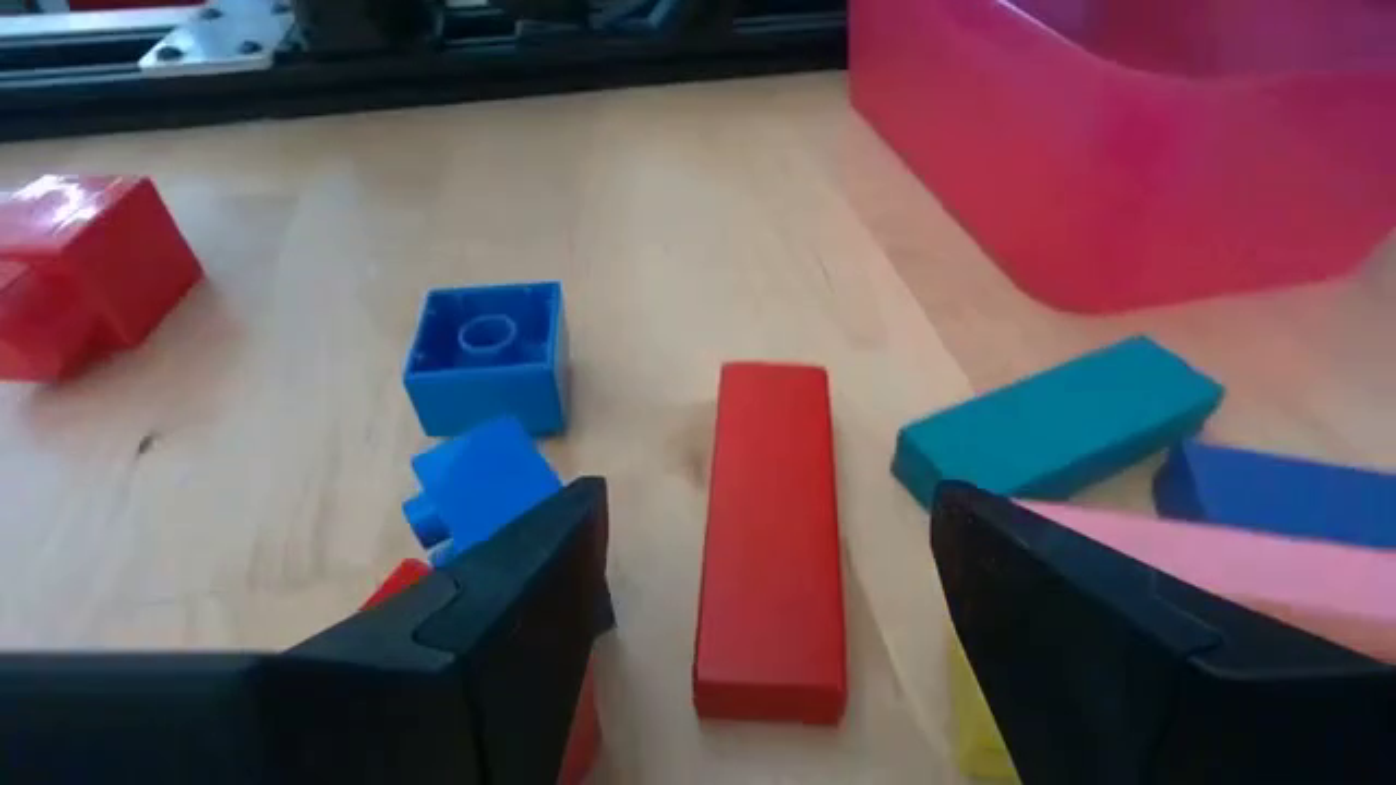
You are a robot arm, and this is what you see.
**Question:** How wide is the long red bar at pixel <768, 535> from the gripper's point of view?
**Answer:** 2.4 cm

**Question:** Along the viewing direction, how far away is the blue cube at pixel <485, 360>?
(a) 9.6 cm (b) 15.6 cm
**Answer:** (b) 15.6 cm

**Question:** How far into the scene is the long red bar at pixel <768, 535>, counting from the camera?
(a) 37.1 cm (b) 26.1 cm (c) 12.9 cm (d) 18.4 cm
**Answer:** (c) 12.9 cm

